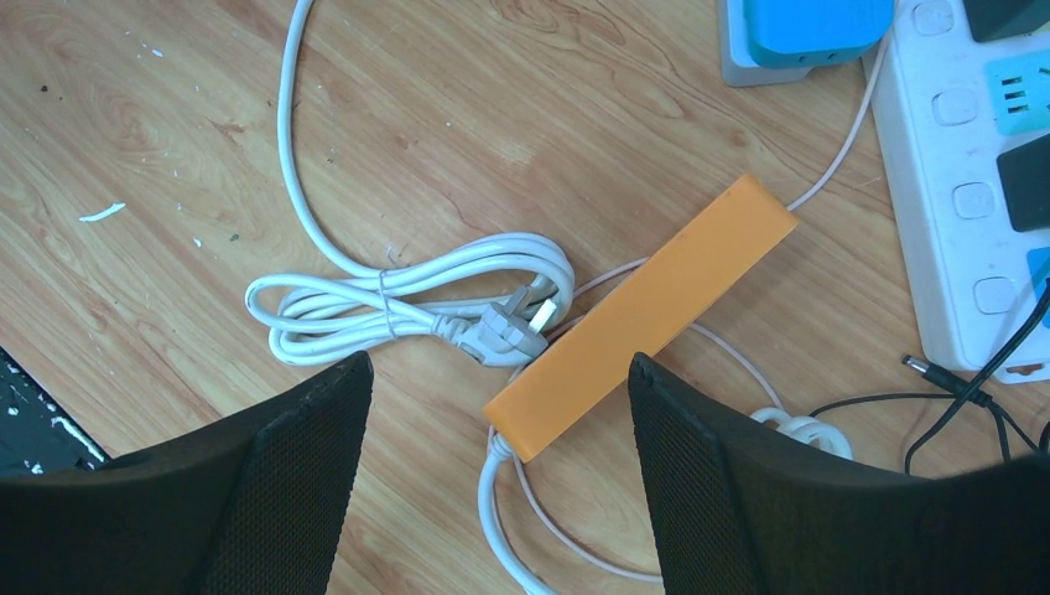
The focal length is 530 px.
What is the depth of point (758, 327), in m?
0.269
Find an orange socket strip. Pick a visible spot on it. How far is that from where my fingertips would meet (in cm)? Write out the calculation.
Where the fingertips would meet: at (498, 364), depth ≈ 14.9 cm
Orange socket strip: at (742, 226), depth ≈ 22.2 cm
Forward = object depth − fingertip depth = 22.2 − 14.9 = 7.3 cm
Right of the fingertips ≈ 9.9 cm
Down from the fingertips ≈ -4.8 cm
Distance = √(forward² + right² + down²) = √(7.3² + 9.9² + (-4.8)²) = 13.2 cm
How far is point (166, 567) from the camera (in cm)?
6.5
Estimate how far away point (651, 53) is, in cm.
28.4
